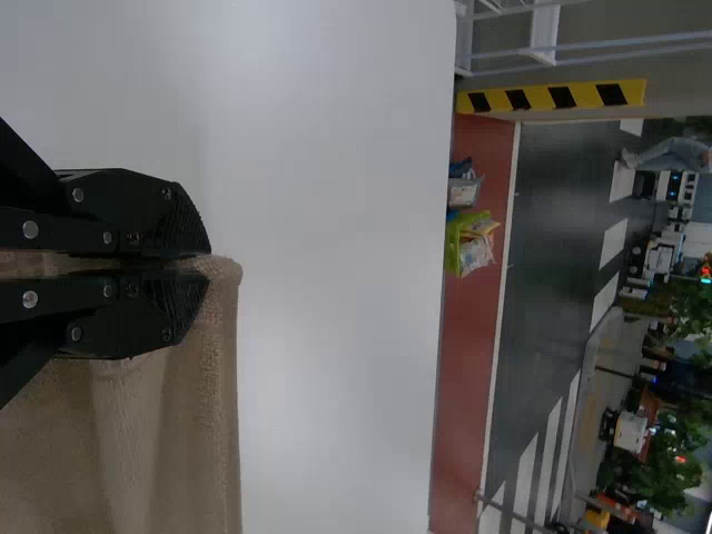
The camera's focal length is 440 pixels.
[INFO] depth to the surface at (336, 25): 0.362 m
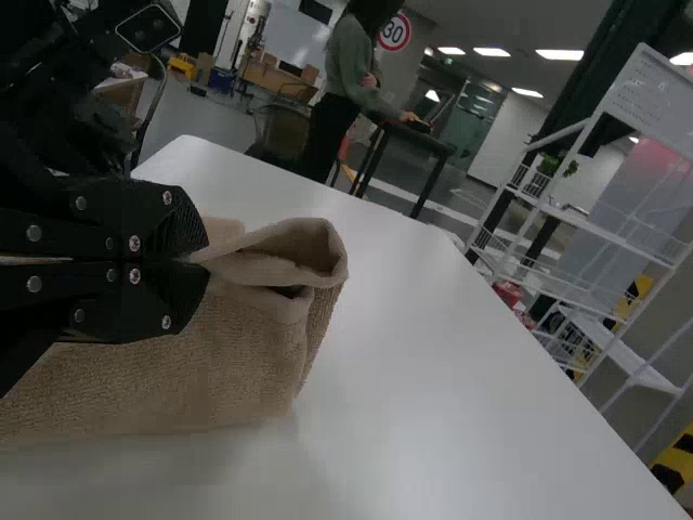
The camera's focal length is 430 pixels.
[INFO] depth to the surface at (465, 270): 0.780 m
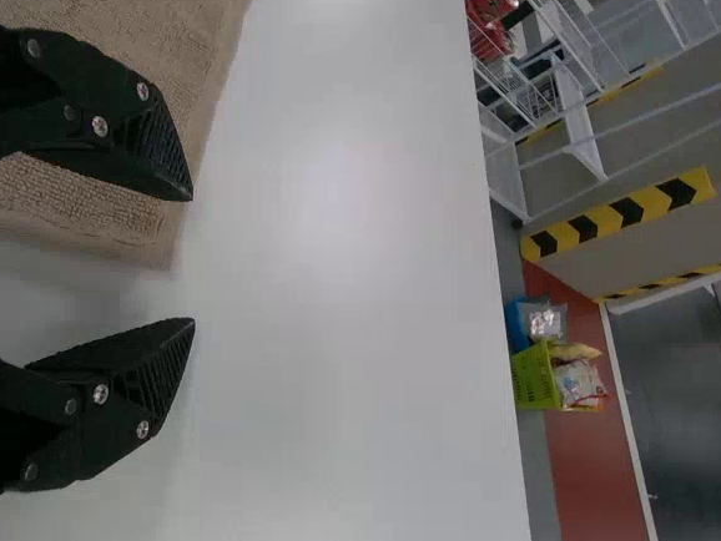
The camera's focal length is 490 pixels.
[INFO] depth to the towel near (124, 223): 0.211 m
